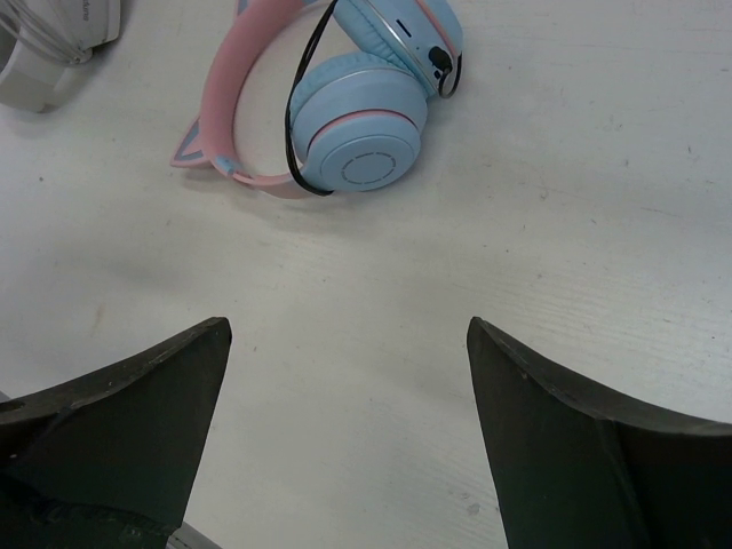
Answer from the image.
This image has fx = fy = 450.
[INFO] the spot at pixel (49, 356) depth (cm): 41.0
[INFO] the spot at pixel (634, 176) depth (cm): 25.0
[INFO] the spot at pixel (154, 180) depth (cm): 39.8
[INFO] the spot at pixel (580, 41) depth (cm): 27.6
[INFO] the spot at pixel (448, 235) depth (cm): 28.5
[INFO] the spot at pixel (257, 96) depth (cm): 37.0
